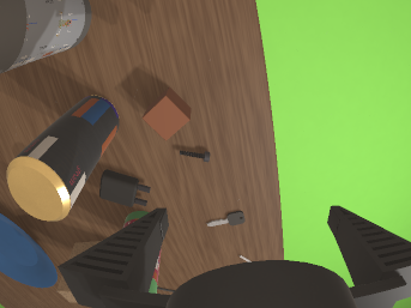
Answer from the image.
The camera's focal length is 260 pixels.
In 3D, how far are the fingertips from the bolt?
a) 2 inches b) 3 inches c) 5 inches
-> c)
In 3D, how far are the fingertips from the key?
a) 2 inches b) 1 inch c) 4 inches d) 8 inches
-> d)
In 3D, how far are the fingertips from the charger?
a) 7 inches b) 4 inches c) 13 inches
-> a)
